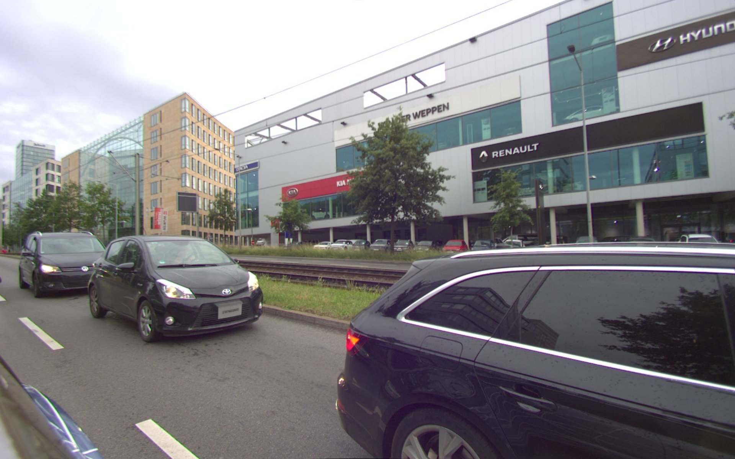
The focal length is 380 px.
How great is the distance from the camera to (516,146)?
3385cm

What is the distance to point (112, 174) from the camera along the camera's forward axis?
25.3 meters

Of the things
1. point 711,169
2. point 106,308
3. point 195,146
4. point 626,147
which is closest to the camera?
point 106,308

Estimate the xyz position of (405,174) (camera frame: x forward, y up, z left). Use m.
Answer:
(32.26, 4.45, -3.67)

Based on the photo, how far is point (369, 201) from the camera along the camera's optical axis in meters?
28.5

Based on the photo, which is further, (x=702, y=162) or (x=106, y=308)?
(x=702, y=162)

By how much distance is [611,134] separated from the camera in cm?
2932

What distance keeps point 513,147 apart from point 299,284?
28342 mm

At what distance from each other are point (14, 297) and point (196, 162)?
71228 mm

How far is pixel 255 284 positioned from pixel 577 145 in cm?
3209

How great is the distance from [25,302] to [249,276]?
6.90 m

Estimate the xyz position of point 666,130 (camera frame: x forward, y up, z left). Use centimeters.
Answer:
(2727, 679, -2174)

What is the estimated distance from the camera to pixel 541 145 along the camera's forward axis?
32.4 m

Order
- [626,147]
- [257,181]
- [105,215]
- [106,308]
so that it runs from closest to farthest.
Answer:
[106,308], [626,147], [257,181], [105,215]

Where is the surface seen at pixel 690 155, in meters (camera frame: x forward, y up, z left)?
(26.67, 4.92, -22.91)

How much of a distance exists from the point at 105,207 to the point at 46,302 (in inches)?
2666

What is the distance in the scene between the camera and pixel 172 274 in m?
5.57

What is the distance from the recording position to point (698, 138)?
26.3 meters

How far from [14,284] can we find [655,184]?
36.5 m

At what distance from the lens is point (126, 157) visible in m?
26.2

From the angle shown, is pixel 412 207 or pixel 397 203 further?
pixel 412 207

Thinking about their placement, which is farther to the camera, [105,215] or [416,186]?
[105,215]

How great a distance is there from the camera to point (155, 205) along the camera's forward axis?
77.0 meters
